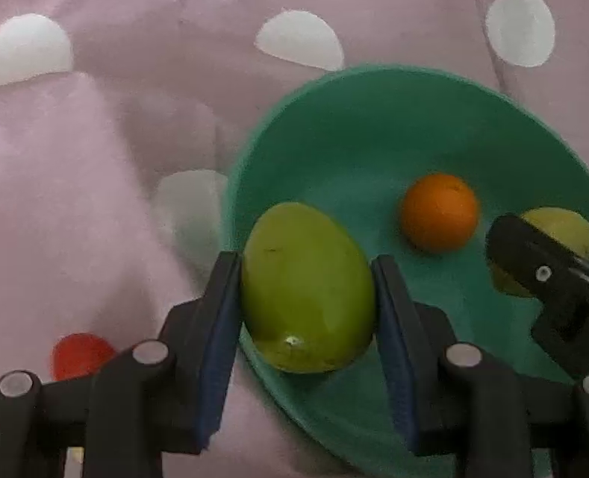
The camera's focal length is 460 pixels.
Q: Looking at this photo, what's the depth of the spot at (584, 285)? Answer in a sentence.
A: I'd say 8.2 centimeters.
Q: Given 50 centimeters, is the spot at (399, 192) nearer the camera than that?
A: yes
Q: Find the distance between the spot at (112, 250) and the camera. Answer in a sentence.
A: The spot at (112, 250) sits about 21.4 centimeters away.
Q: Please tell me the depth of the spot at (88, 145) as seen from the camera. Tell me briefly.
A: 22.4 centimeters or so.
Q: Between the spot at (399, 192) and the spot at (143, 109), how far is it? Tell me briefly.
A: 15.5 centimeters
Q: Camera-to-spot at (78, 23) range? Answer in a sentence.
A: I'd say 26.2 centimeters.
Q: how far away is the spot at (143, 109) from the camera in this shot
Tell me briefly.
A: Somewhere near 23.3 centimeters.
Q: How far is the spot at (521, 95) from where the picture was taken? Tell me briefly.
A: Depth: 33.0 centimeters.
